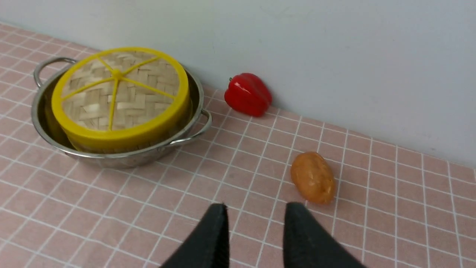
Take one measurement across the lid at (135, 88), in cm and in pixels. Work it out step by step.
True size ≈ 22.0 cm
Edges: (53, 111), (186, 74)
Size in pixels = √((186 − 53)² + (111 − 74)²) = 138 px
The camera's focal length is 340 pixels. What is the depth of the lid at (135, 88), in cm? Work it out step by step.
Distance = focal length × true size ÷ size in pixels = 340 × 22.0 ÷ 138 = 54.2 cm
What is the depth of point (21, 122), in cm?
62.7
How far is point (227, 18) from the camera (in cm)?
61.4
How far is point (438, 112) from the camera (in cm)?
59.5
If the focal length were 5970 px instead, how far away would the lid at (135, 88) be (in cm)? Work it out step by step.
Distance = focal length × true size ÷ size in pixels = 5970 × 22.0 ÷ 138 = 951.7 cm
